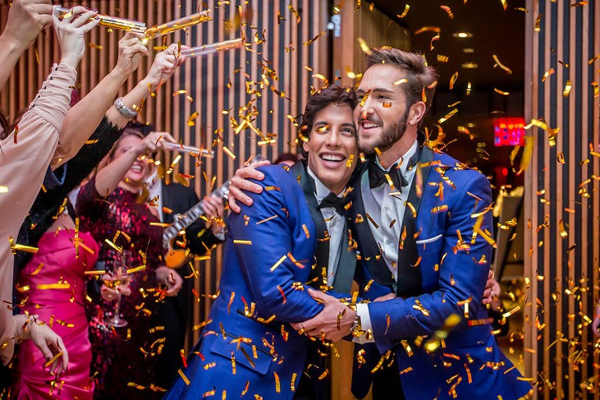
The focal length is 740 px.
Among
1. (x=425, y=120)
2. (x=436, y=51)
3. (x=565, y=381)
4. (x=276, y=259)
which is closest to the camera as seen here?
(x=276, y=259)

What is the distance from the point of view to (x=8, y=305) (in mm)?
2274

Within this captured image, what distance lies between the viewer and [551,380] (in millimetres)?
4268

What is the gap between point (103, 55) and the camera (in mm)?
5096

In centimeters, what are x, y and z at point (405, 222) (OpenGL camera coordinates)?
(34, -7, -241)

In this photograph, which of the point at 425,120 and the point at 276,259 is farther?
the point at 425,120

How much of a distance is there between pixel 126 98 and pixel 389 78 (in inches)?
36.9

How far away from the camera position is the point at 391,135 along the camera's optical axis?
8.12 ft

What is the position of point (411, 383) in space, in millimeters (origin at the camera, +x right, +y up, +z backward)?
(365, -598, -2428)

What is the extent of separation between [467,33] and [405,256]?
4.74m

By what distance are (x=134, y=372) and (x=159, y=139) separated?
1151 millimetres

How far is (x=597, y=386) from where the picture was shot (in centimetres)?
421

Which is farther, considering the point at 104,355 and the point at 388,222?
the point at 104,355

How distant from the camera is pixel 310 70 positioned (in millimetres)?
4565

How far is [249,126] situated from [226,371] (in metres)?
2.62

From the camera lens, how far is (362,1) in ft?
15.7

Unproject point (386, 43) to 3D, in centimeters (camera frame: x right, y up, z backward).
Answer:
(59, 108, -510)

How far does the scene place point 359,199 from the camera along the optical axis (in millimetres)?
2547

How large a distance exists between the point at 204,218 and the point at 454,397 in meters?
1.81

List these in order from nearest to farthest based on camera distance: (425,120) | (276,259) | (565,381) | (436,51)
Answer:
(276,259) < (425,120) < (565,381) < (436,51)

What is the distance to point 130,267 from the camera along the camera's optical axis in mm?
3548

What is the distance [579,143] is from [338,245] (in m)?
2.32

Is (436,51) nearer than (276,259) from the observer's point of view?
No
